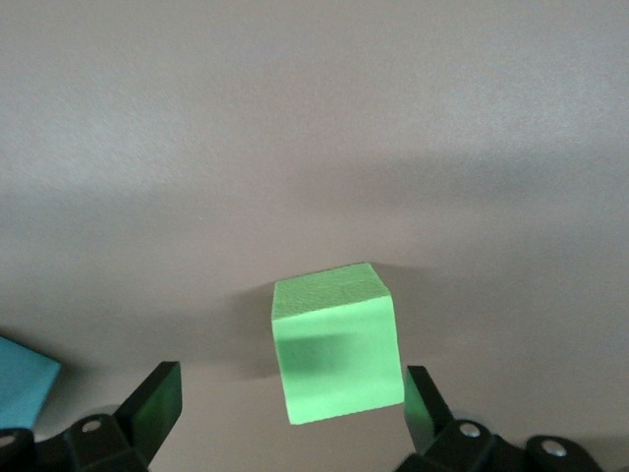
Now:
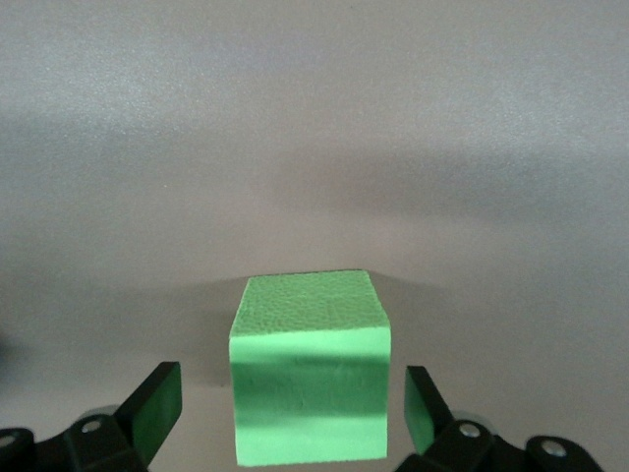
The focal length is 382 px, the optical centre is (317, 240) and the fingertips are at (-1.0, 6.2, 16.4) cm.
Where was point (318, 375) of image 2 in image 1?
[342, 340]
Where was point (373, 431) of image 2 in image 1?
[391, 381]
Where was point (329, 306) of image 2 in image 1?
[343, 290]
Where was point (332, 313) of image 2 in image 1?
[346, 294]
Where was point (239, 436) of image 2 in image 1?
[289, 402]
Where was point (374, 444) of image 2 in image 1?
[394, 392]
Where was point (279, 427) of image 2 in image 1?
[318, 388]
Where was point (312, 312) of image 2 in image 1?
[330, 296]
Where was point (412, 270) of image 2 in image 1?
[406, 257]
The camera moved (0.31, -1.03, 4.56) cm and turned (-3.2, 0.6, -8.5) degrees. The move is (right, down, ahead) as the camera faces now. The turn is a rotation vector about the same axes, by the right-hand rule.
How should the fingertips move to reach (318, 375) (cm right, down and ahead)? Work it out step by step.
Same point in image 1: (342, 340)
Lens distortion: small
Corrected for the turn = (342, 340) rotated by (3.2, -0.6, 8.5) degrees = (324, 320)
Disparity in y = 320 - 375 = -55 px
Pixels from centre = 320 - 240 = 80 px
Depth = (focal length * move down - pixels from centre * move ahead) / disparity = (382 * (-1.03) - 80 * 4.56) / (-55) = (-393.46 - 364.8) / (-55) = -758.26 / (-55) = 13.8 cm
Right of the camera = (x - centre x) * depth / focal length = (318 - 317) * 13.8 / 382 = 0.0 cm
Down from the camera = (y - centre y) * depth / focal length = (375 - 240) * 13.8 / 382 = 4.9 cm
Offset = (right, down, depth) - fingertips = (0.0, 4.9, 13.8) - (-1.0, 6.2, 16.4) = (1.0, -1.3, -2.6) cm
If I closed now, would that point be between the fingertips? maybe
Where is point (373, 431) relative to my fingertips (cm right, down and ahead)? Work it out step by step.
Same point in image 1: (391, 381)
Lens distortion: small
Corrected for the turn = (391, 381) rotated by (3.2, -0.6, 8.5) degrees = (366, 366)
Disparity in y = 366 - 431 = -65 px
Pixels from centre = 366 - 240 = 126 px
Depth = (focal length * move down - pixels from centre * move ahead) / disparity = (382 * (-1.03) - 126 * 4.56) / (-65) = (-393.46 - 574.56) / (-65) = -968.02 / (-65) = 14.9 cm
Right of the camera = (x - centre x) * depth / focal length = (373 - 317) * 14.9 / 382 = 2.2 cm
Down from the camera = (y - centre y) * depth / focal length = (431 - 240) * 14.9 / 382 = 7.5 cm
Offset = (right, down, depth) - fingertips = (2.2, 7.5, 14.9) - (-1.0, 6.2, 16.4) = (3.2, 1.3, -1.5) cm
If I closed now, would that point be between the fingertips? maybe
